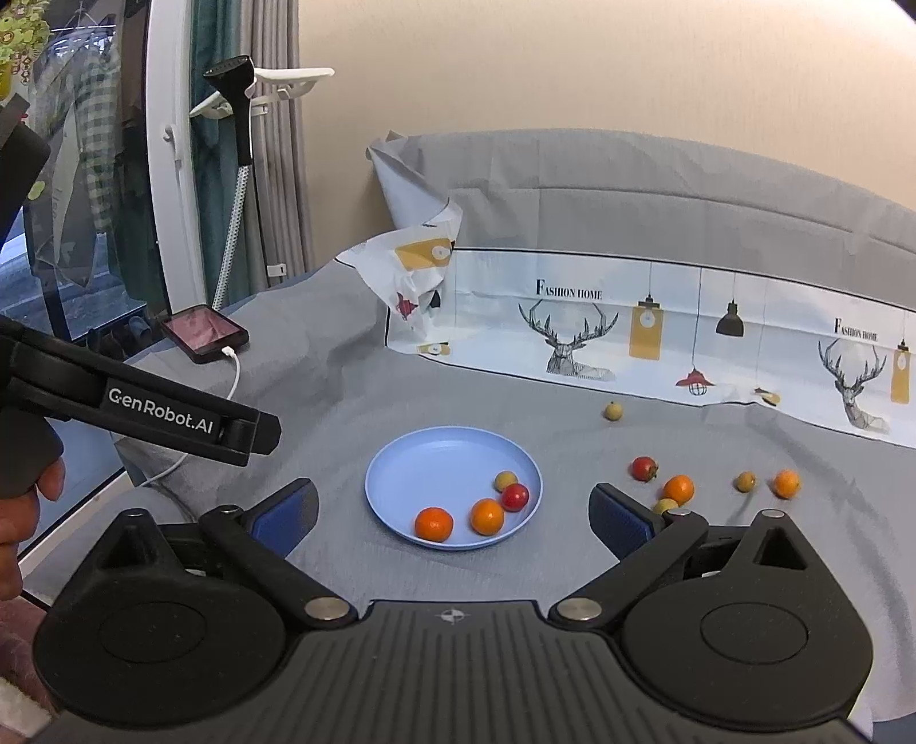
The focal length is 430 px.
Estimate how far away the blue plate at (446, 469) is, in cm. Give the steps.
Physical size ≈ 19.4 cm
Edge pixels: (365, 488), (541, 488)
Size in the image = 541 − 365 = 176 px
Distance = focal length × physical size / size in the image = 430 × 19.4 / 176 = 47.4 cm
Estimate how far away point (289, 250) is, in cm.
109.9
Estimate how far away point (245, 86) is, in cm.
65.0
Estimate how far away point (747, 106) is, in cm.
59.6
